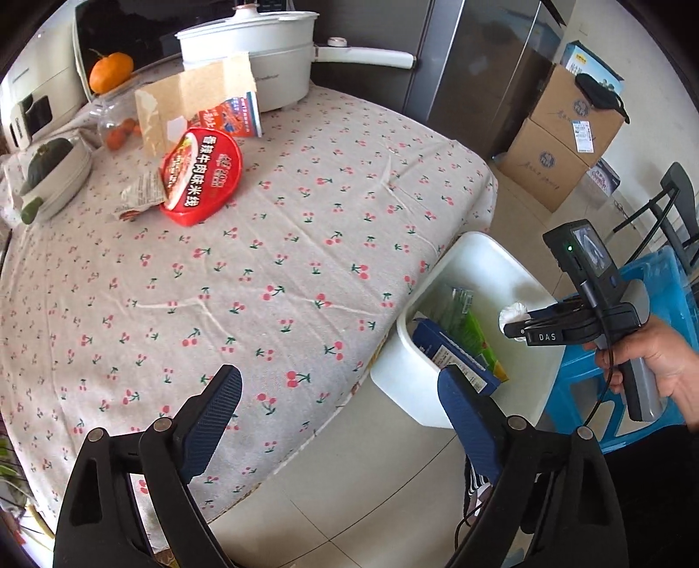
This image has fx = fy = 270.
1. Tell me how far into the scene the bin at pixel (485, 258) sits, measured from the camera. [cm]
Close to 36 cm.
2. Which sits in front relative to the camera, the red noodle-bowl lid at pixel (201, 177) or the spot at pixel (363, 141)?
The red noodle-bowl lid at pixel (201, 177), by the look of it.
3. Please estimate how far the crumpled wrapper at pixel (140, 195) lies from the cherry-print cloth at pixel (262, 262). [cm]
The distance is about 17 cm.
